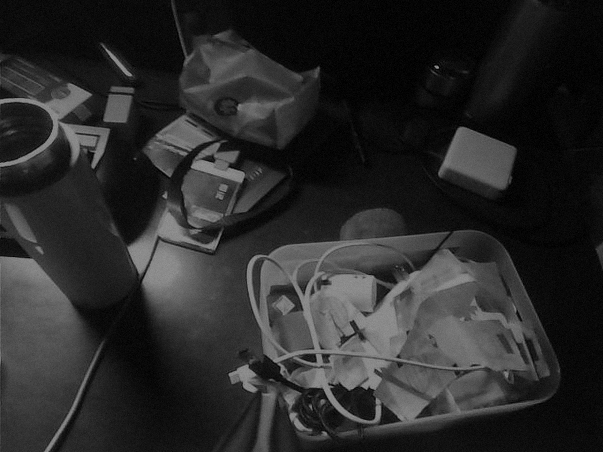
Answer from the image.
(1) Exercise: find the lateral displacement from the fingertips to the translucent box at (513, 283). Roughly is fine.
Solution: 19 centimeters to the right
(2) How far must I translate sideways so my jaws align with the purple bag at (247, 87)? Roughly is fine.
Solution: 6 centimeters to the left
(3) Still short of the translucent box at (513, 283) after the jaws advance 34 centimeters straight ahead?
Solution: No
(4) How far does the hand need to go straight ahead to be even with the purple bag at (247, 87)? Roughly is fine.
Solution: 41 centimeters
